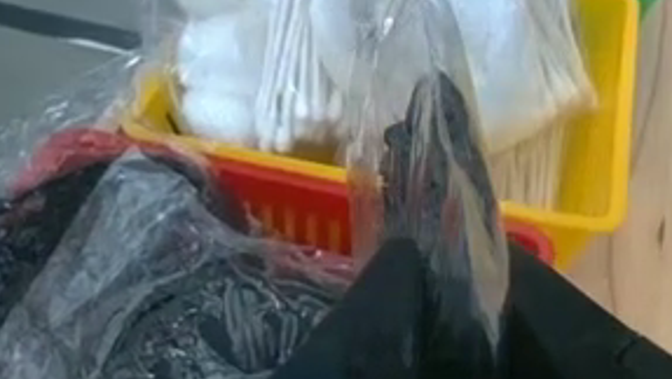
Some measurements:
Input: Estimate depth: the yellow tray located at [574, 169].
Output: 25.2 cm from the camera.
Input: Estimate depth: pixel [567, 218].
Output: 20.4 cm from the camera.
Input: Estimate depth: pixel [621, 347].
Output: 7.2 cm from the camera.
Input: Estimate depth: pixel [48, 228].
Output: 19.4 cm from the camera.
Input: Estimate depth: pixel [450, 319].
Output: 8.6 cm from the camera.
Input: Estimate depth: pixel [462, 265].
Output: 9.1 cm from the camera.
